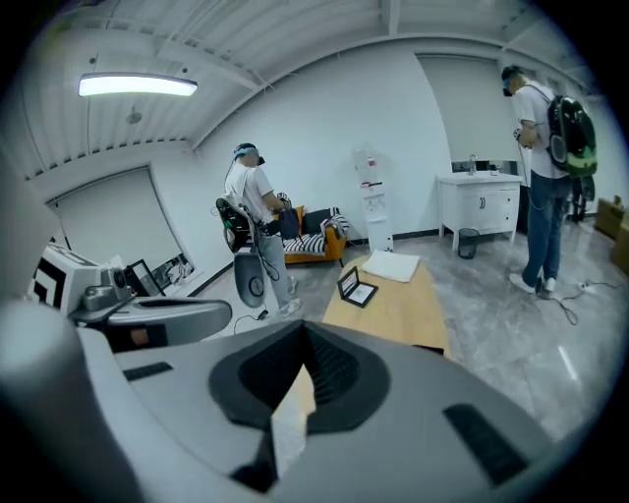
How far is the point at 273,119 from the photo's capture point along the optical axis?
1.689 m

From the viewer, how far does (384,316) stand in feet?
1.739

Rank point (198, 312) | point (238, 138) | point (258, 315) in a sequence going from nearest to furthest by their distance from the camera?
1. point (198, 312)
2. point (258, 315)
3. point (238, 138)

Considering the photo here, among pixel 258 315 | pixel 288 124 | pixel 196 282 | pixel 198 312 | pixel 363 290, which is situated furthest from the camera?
pixel 196 282

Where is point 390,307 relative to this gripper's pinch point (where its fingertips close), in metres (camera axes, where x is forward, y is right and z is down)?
(0.450, 0.358, 0.192)

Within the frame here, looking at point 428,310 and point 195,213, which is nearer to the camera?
point 428,310

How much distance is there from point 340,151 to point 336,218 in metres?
0.872

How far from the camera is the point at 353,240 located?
215.4cm

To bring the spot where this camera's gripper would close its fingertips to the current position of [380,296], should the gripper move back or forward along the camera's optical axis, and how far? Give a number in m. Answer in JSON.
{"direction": "forward", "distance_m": 0.528}

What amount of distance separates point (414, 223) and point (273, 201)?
72.02 inches

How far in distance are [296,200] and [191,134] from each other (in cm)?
250.1

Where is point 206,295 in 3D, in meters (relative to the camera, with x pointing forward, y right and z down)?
(2.191, -1.709, 0.769)

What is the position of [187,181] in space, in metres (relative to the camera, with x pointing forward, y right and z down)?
(2.206, -2.273, -1.305)

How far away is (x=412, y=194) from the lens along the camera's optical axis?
1591 millimetres

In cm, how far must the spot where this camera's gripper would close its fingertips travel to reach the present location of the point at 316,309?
127.6

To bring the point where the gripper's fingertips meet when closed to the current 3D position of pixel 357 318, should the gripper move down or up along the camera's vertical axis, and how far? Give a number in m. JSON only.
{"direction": "down", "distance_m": 0.235}

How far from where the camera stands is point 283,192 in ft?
7.165

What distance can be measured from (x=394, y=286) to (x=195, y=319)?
0.773 m

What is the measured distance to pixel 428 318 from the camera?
0.440 m

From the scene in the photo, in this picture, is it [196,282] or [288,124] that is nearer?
[288,124]

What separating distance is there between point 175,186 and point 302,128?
2.376 meters

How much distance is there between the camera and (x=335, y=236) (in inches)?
62.50

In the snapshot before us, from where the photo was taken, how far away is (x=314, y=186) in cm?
199.0

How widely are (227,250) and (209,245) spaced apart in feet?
1.414

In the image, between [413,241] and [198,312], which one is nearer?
[198,312]

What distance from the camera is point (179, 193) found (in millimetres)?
2096

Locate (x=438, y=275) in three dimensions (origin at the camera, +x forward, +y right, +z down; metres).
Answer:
(1.099, 1.213, 0.236)
